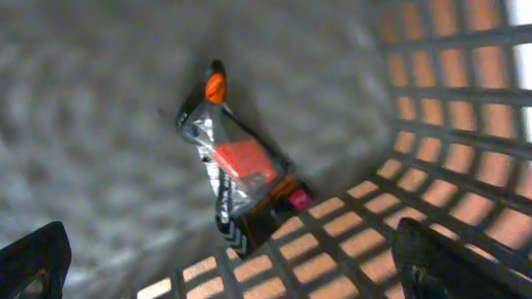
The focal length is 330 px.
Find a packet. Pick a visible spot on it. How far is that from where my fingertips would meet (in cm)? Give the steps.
Where the fingertips would meet: at (231, 239), depth ~ 9.5 cm
Packet: at (238, 167), depth ~ 24.1 cm
Ahead = object depth - fingertip depth = 24.1 - 9.5 = 14.6 cm
Right of the fingertips ~ 0.4 cm
Down from the fingertips ~ -0.1 cm
Straight-line distance = sqrt(ahead**2 + right**2 + down**2) = sqrt(14.6**2 + 0.4**2 + (-0.1)**2) = 14.6 cm
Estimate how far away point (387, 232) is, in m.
0.215
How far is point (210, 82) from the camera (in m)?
0.237
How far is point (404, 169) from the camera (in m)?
0.256
